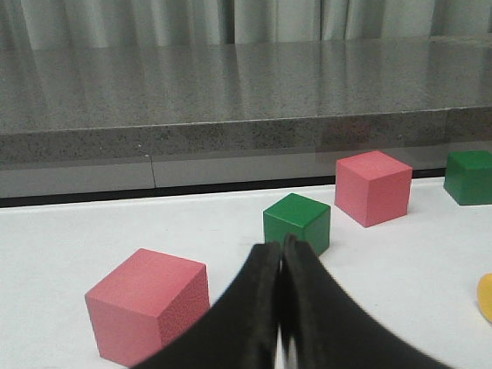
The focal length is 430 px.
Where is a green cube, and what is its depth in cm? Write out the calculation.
Pixel: (295, 214)
Edge pixels: (263, 213), (328, 229)
Size in the image = √((328 − 263)² + (229 − 213)²) = 67 px
Real size ≈ 6.5 cm
Distance from the camera = focal length × real size / size in the image = 430 × 6.5 / 67 = 41.7 cm
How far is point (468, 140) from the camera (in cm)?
54.7
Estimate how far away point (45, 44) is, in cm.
101.4
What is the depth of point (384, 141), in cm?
53.6
